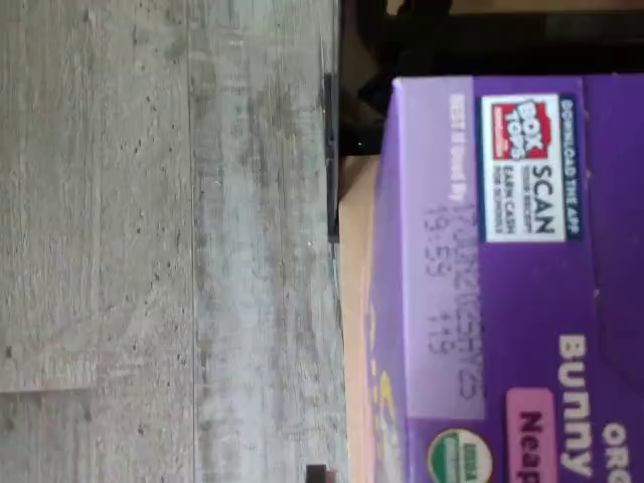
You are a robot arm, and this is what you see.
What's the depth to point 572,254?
9.8 centimetres
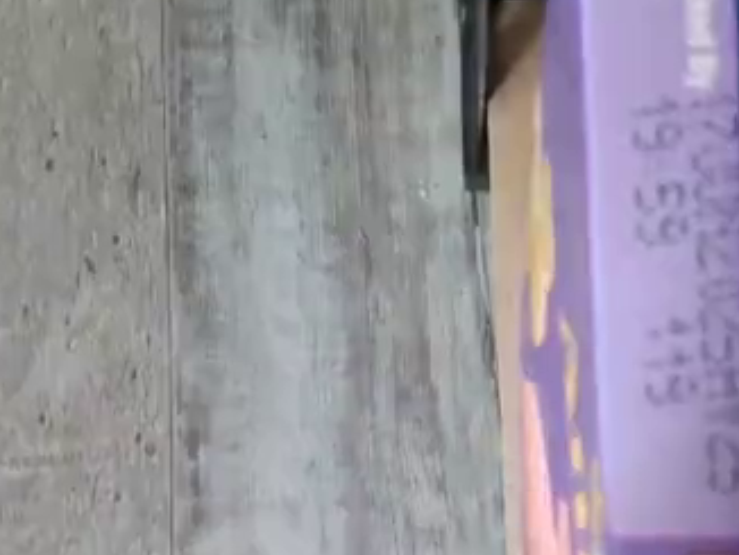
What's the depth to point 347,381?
38.2 centimetres
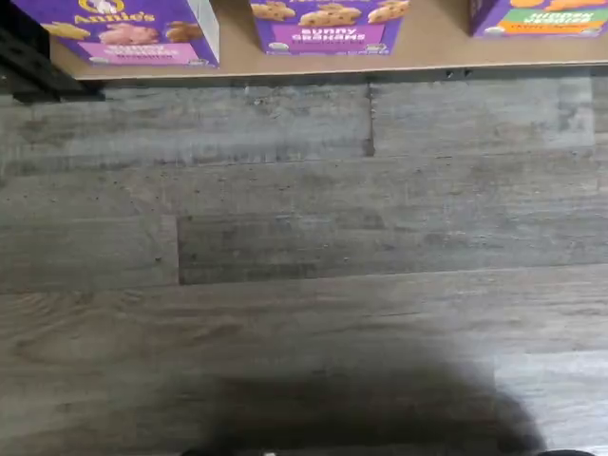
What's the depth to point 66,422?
68.2 centimetres
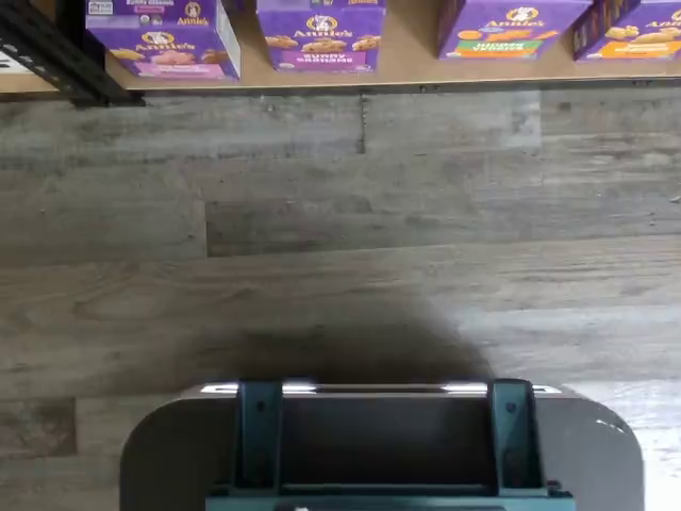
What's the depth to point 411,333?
94.8 centimetres
